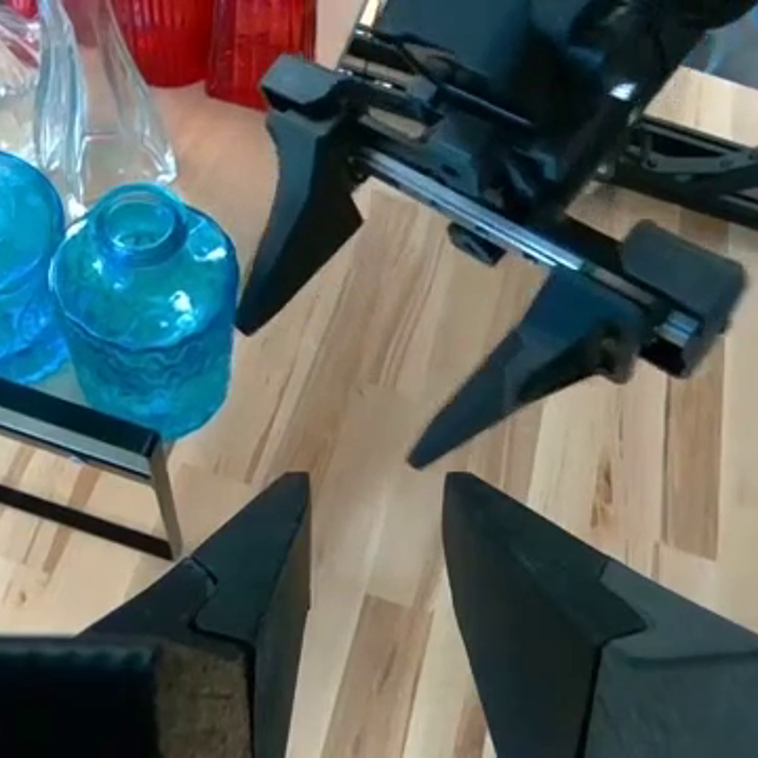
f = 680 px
Query: Hooking the red vase @ (x=251, y=32) and towing it leftward across the picture would take it which way, away from the centre or toward the centre?
Result: away from the centre
Query: If the gripper slid straight sideways into the red vase @ (x=251, y=32), which side of the red vase @ (x=251, y=32), as the camera sees it, would not take the hit, left or right?
Result: left
Query: Hit the blue vase @ (x=144, y=274) from its left side, as seen in the image: would it move toward the picture's middle?
Result: yes
Query: Suppose the blue vase @ (x=144, y=274) and the red vase @ (x=251, y=32) were shifted, keeping their distances from the camera, so it looked straight through both. Which would be at the back, the blue vase @ (x=144, y=274) or the red vase @ (x=251, y=32)?
Result: the red vase
Query: Tapping the blue vase @ (x=144, y=274) on its left edge sends it which way, away from the centre or toward the centre of the image?
Result: toward the centre
Query: Does the red vase @ (x=251, y=32) fall short of being as far from the camera as the blue vase @ (x=144, y=274)?
Result: no
